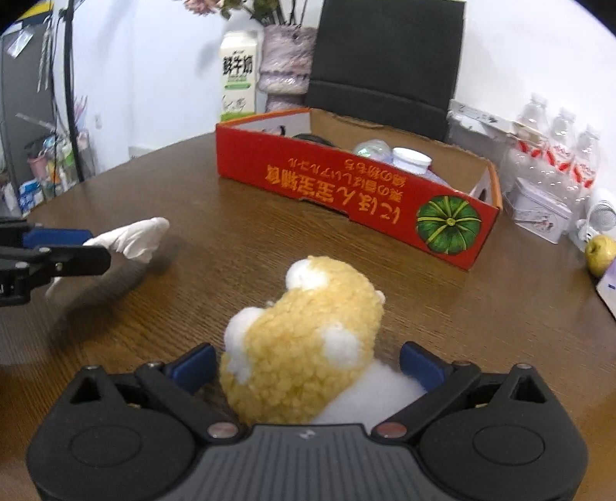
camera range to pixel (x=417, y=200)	9.5 in
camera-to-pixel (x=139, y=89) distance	34.1 in
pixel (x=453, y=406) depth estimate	2.5 in
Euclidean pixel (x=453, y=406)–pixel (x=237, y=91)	23.7 in
